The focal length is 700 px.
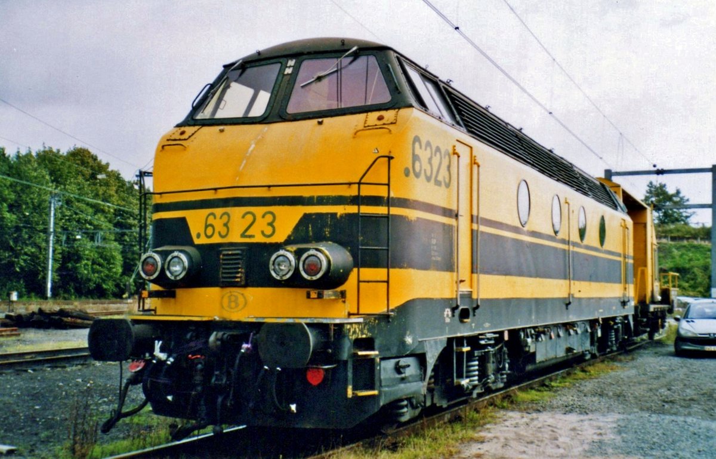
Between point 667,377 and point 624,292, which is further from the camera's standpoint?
point 624,292

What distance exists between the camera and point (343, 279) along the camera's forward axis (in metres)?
5.70

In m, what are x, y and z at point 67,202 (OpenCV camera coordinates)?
(-19.04, -1.76, 45.75)

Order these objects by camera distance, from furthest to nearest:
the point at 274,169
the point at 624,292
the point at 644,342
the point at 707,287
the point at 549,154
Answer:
the point at 707,287, the point at 644,342, the point at 624,292, the point at 549,154, the point at 274,169

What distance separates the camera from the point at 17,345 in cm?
1591

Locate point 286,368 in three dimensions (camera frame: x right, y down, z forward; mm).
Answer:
(-578, 1128, 5660)

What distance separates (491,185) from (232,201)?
3.09 m

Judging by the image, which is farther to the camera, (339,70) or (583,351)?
(583,351)

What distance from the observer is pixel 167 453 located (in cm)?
600

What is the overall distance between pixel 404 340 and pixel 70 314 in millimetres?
18592

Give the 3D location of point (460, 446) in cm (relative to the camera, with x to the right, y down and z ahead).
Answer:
(98, 205, 661)

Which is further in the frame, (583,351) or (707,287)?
(707,287)

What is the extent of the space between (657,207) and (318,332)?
25.0 m

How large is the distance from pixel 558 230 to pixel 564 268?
67 cm

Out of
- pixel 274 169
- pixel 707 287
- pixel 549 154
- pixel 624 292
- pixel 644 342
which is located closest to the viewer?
pixel 274 169

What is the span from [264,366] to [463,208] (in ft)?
8.86

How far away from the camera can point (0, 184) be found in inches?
1603

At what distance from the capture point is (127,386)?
6062 mm

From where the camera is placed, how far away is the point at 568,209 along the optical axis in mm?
11008

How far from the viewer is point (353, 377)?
18.8 ft

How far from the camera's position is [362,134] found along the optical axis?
242 inches

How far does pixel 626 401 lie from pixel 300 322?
6.10 meters

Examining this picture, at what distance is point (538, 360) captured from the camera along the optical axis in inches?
383
